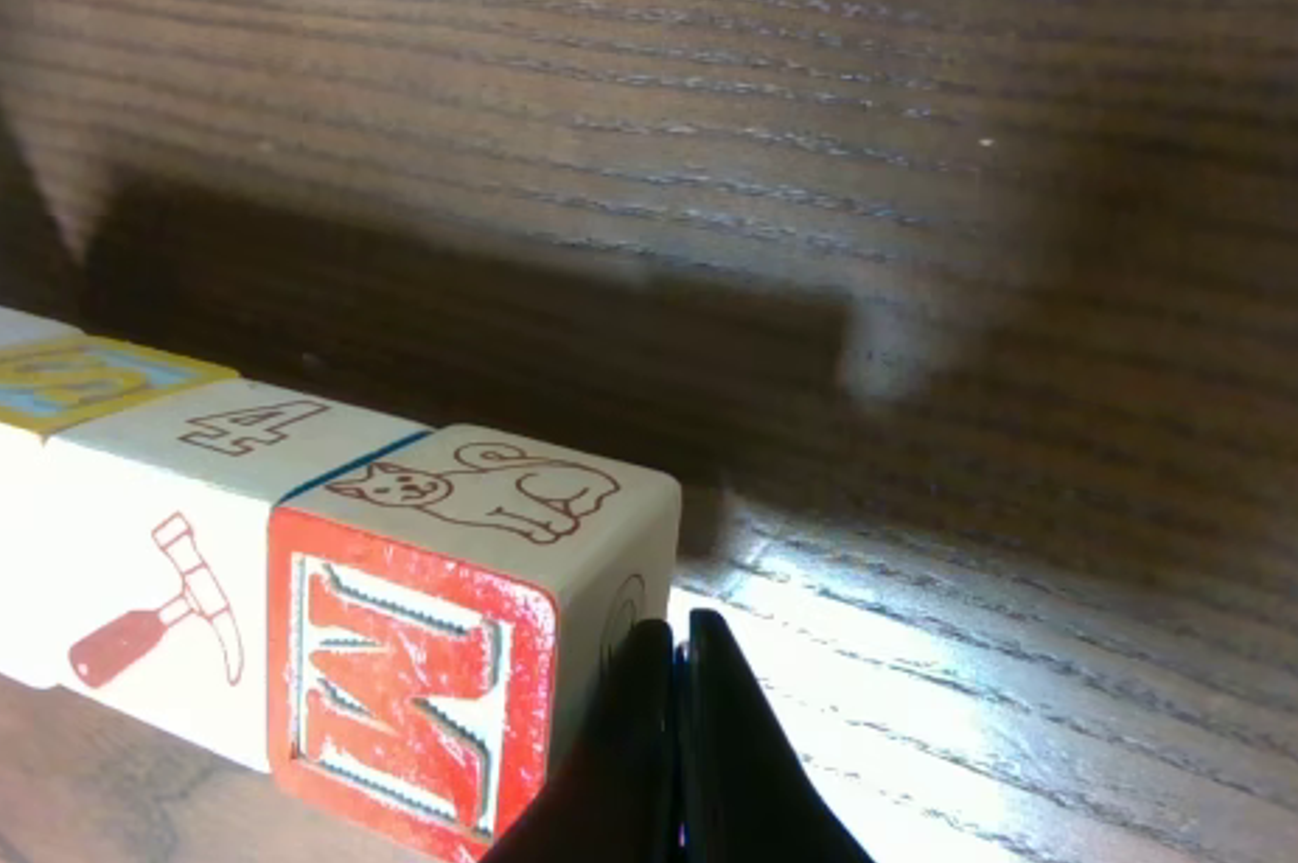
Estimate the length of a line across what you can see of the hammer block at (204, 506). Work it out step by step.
Actual size: about 4.0 cm
Endpoints: (112, 705), (261, 385)
Apparent size = sqrt((261 - 112)^2 + (705 - 385)^2) = 353 px
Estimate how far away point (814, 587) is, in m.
0.113
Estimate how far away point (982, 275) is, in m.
0.100
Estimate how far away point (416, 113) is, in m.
0.122
